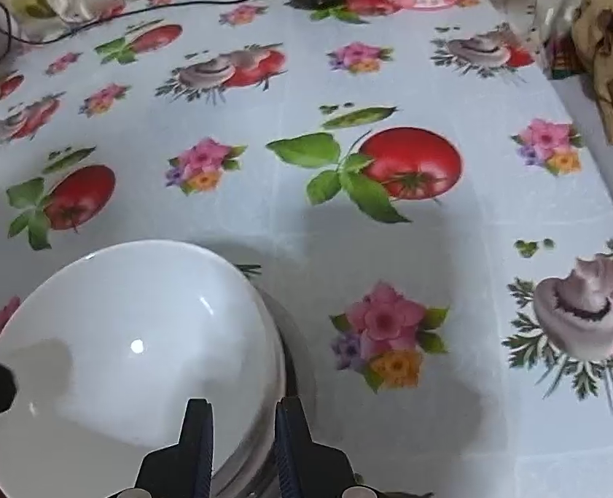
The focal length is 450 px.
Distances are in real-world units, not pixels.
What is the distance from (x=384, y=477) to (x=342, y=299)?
0.093m

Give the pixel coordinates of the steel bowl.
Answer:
[239,479]

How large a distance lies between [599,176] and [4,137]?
551mm

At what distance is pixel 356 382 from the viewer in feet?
0.673

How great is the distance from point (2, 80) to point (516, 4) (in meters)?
0.726

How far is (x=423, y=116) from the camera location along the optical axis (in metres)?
0.306

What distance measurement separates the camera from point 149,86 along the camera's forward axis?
0.390m

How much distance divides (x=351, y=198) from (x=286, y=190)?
42mm

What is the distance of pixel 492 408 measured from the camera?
0.614 ft

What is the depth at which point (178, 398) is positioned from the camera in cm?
16.1

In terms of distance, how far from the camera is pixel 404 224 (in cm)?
25.3

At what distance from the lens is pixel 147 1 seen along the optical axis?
545 mm

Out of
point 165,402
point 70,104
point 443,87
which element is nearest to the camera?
point 165,402

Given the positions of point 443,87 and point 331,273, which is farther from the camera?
point 443,87

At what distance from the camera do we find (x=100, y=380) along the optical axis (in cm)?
16.0

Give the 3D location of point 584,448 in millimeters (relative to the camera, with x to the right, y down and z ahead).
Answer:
(136, 87, 167)

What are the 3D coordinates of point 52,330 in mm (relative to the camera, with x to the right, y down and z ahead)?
(-100, 31, 155)

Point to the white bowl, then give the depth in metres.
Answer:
(137, 370), 0.166 metres
